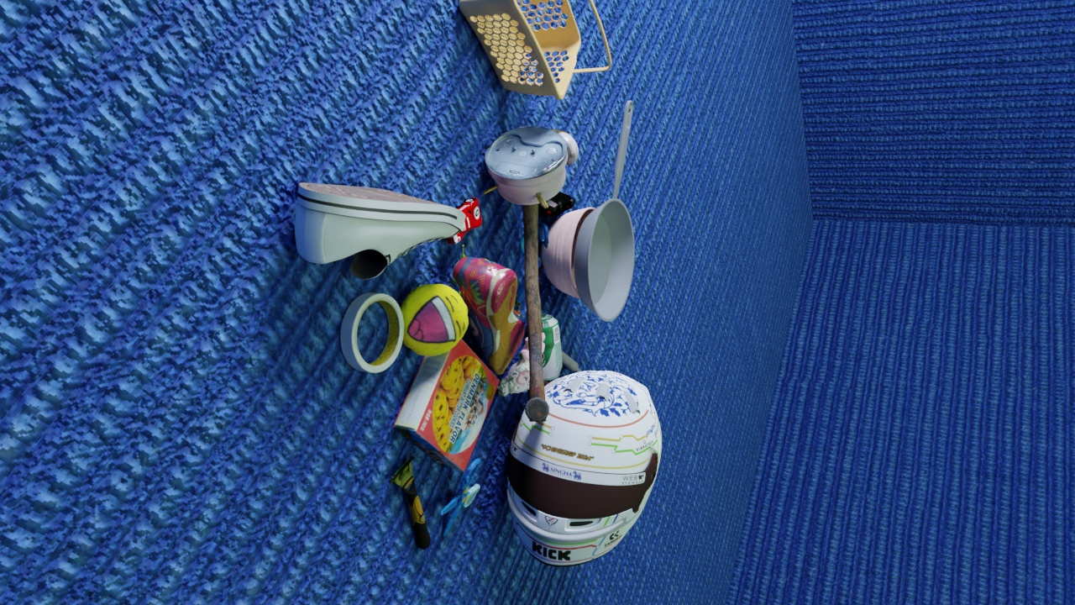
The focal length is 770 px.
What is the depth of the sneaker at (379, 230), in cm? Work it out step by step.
Edge pixels: (294, 207), (465, 230)
Physical size parallel to the image plane: about 19.3 cm
Size in pixels = sqrt((465 - 294)^2 + (230 - 207)^2) = 173 px
Depth = focal length * physical size / size in pixels = 770 * 19.3 / 173 = 85.9 cm
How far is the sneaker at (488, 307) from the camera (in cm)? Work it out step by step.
Edge pixels: (474, 257), (503, 374)
Physical size parallel to the image plane: about 17.0 cm
Size in pixels = sqrt((503 - 474)^2 + (374 - 257)^2) = 121 px
Depth = focal length * physical size / size in pixels = 770 * 17.0 / 121 = 108.2 cm
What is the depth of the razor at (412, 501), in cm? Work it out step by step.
Edge pixels: (402, 464), (422, 549)
Physical size parallel to the image plane: about 11.5 cm
Size in pixels = sqrt((422 - 402)^2 + (549 - 464)^2) = 87 px
Depth = focal length * physical size / size in pixels = 770 * 11.5 / 87 = 101.8 cm
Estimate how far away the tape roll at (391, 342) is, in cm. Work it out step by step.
Edge pixels: (371, 293), (371, 373)
Physical size parallel to the image plane: about 9.4 cm
Size in pixels = 373 - 293 = 80 px
Depth = focal length * physical size / size in pixels = 770 * 9.4 / 80 = 90.5 cm
